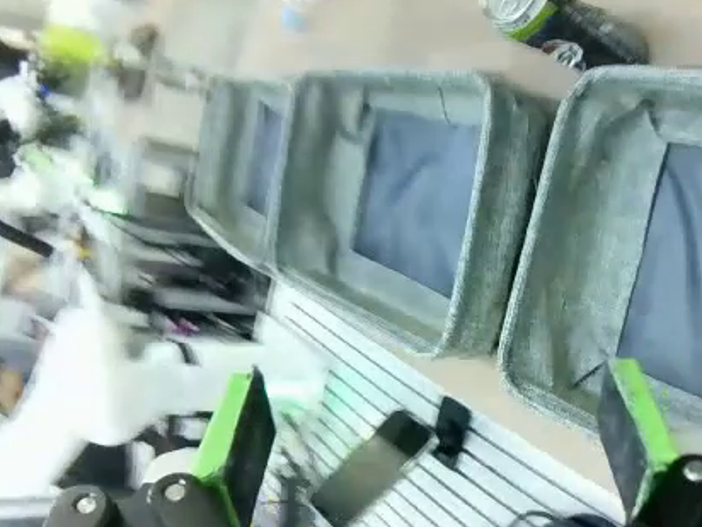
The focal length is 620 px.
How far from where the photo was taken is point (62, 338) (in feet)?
2.807

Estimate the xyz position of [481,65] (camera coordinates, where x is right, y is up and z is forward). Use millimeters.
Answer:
(122, 187, 554)

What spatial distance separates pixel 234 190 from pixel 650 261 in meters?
0.705

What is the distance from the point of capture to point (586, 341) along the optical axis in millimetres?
420

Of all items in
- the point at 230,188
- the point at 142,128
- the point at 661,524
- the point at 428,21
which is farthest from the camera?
the point at 142,128

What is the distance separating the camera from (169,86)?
211.9 centimetres

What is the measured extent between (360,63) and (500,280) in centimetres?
38.8

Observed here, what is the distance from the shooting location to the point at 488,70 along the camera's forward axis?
0.548 metres

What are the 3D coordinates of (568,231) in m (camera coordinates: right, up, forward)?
(0.150, 0.021, 0.410)

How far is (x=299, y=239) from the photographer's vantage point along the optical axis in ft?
2.214

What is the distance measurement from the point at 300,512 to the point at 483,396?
1.968 ft

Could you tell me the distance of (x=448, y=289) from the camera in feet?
1.821

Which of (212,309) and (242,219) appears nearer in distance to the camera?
(242,219)

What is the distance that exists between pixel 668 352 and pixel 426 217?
276mm

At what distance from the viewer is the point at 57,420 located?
0.852 metres

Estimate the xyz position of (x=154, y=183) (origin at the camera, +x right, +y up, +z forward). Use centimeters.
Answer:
(-71.4, 27.9, 214.5)

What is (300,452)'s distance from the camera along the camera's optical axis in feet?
3.292

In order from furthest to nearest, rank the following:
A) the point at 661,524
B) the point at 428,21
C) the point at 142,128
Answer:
the point at 142,128
the point at 428,21
the point at 661,524

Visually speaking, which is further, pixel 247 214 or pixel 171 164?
pixel 171 164

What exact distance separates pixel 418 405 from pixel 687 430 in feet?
1.578

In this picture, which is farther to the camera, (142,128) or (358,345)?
(142,128)

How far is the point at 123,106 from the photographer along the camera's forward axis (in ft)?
7.616

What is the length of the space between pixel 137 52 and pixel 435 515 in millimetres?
2096
